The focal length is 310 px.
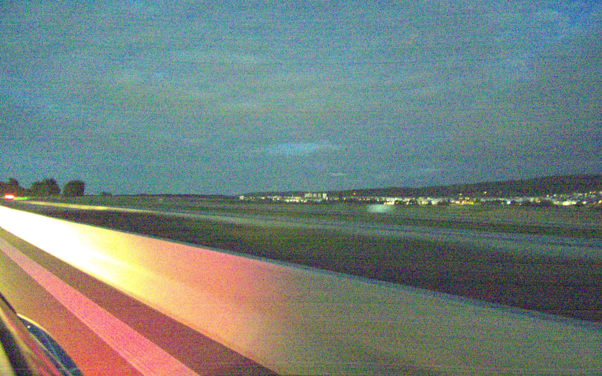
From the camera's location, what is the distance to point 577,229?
52.4ft

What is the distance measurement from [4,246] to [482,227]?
21550 millimetres

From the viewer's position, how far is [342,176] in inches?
1124

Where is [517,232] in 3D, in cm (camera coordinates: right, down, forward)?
(1221, 242, 1728)

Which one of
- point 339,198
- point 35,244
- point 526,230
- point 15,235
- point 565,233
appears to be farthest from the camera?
point 339,198

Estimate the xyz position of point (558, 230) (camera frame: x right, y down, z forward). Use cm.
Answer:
(1362, 218, 1623)

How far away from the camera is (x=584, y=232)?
1570cm

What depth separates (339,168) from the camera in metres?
28.8

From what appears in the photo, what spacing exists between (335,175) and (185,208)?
22317 millimetres

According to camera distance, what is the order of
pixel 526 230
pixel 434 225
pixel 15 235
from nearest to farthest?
pixel 15 235 → pixel 526 230 → pixel 434 225

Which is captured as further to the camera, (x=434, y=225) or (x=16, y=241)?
(x=434, y=225)

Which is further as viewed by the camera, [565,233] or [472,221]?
[472,221]

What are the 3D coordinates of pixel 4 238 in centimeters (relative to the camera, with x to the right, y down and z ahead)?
(-980, 169, 1051)

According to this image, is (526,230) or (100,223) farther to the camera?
(526,230)

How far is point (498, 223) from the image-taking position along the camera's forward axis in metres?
18.1

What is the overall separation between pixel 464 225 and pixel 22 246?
20851mm

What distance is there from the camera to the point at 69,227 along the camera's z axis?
289 inches

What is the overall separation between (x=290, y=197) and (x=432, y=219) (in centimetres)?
1851

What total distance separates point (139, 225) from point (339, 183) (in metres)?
22.5

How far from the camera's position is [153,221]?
9.64 metres

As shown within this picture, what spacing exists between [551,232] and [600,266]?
1688 cm

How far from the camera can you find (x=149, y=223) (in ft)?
28.5

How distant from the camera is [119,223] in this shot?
8140 mm
